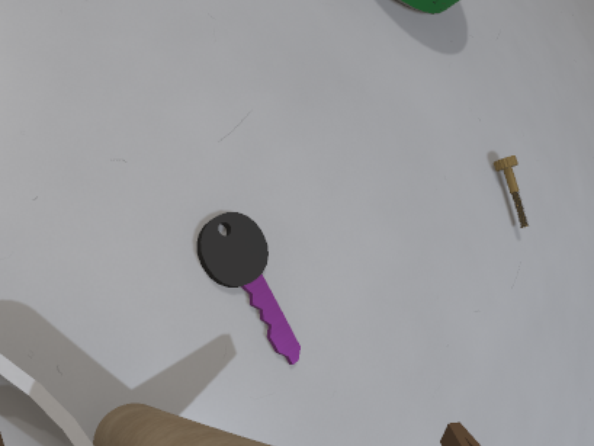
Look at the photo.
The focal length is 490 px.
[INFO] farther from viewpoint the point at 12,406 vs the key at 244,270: the key at 244,270
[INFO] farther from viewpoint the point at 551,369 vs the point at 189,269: the point at 551,369
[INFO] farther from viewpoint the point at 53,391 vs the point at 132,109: the point at 132,109
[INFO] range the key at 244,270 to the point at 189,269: 16mm
